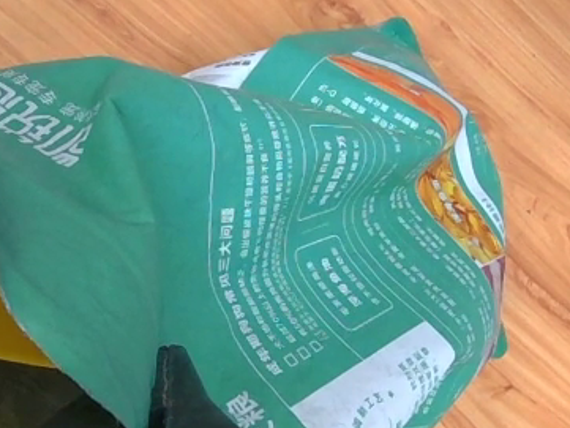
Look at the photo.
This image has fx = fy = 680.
Seen from the camera, the spot at (285, 352) lies further off than the spot at (76, 305) by about 8 centimeters.
A straight line from the spot at (521, 311) to the spot at (270, 214) would be 38 centimeters long.
The range from the camera to the spot at (270, 214) is 18 centimeters.
From the viewpoint of this photo, the spot at (264, 87) is 27 centimeters away.
